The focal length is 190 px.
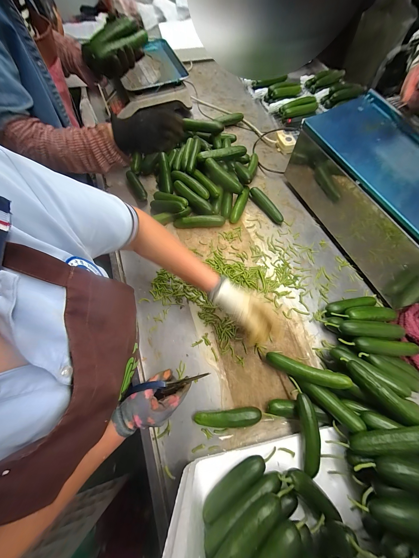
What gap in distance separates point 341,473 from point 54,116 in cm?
97.0

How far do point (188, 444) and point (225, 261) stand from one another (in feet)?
1.340

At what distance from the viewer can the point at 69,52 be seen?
0.551 meters

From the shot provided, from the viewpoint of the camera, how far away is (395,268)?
494mm

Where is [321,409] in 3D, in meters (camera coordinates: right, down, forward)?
(0.213, 0.248, 0.363)

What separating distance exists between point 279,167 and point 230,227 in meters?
0.303

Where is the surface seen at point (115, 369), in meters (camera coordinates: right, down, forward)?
(-0.111, 0.107, 0.227)

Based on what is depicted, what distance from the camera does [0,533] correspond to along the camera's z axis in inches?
9.03

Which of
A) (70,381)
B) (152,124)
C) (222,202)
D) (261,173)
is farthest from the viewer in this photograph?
(261,173)

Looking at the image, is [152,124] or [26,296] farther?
[152,124]

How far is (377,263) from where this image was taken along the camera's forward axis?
50.4 cm

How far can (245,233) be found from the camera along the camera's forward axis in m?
0.559

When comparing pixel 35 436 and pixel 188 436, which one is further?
pixel 188 436

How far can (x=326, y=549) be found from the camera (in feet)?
0.888

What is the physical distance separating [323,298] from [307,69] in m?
1.076

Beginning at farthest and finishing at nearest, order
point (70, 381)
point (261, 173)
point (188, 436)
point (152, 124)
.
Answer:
point (261, 173)
point (152, 124)
point (188, 436)
point (70, 381)

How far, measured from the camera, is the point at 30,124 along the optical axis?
0.397 meters

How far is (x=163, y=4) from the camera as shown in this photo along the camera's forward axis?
1043 mm

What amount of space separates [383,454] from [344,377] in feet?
0.343

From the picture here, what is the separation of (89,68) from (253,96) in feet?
1.997

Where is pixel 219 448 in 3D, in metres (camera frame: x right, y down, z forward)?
(0.019, 0.328, 0.370)

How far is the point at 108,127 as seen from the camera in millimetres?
443
